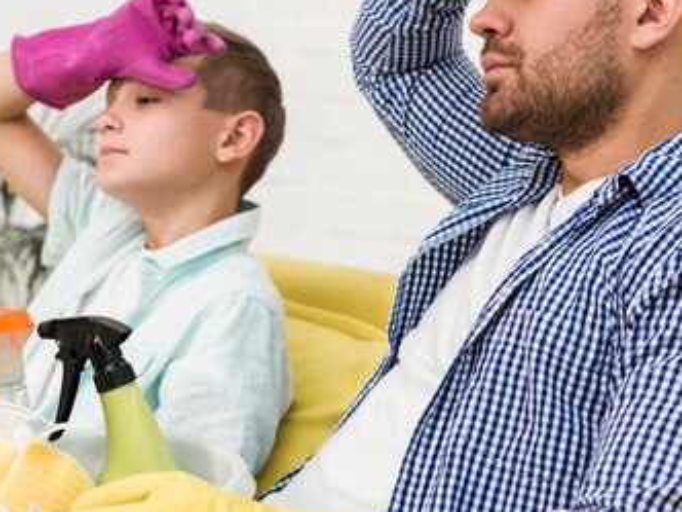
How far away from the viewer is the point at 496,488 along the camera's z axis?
127 centimetres

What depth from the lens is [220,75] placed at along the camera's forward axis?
1.79m

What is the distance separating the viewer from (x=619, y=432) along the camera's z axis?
114cm

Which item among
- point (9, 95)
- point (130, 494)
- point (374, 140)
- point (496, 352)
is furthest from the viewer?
point (374, 140)

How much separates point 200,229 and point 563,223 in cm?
57

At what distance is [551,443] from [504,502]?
0.21 feet

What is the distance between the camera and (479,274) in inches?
57.6

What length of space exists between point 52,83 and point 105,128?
0.38 feet

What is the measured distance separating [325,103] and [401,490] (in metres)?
1.52

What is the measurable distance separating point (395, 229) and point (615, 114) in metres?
1.26

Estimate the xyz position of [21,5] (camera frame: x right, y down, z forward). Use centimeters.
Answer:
(-76, -60, 361)

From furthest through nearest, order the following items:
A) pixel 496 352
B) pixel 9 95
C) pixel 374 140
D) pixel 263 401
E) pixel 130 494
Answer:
pixel 374 140 > pixel 9 95 > pixel 263 401 > pixel 496 352 > pixel 130 494

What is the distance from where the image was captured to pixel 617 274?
124 cm

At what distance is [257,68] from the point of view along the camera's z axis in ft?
5.98

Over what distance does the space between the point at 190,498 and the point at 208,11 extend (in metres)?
2.04

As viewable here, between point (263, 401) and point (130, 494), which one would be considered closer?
point (130, 494)

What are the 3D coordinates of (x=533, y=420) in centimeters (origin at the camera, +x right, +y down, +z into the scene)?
(16, 13, 126)

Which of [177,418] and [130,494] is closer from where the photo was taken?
[130,494]

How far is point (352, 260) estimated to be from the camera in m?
2.73

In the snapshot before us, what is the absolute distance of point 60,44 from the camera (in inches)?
71.9

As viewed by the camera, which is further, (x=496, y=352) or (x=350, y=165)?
(x=350, y=165)

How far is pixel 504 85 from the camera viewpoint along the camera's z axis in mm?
1410

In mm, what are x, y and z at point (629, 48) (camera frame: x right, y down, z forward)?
(255, -184, 1375)
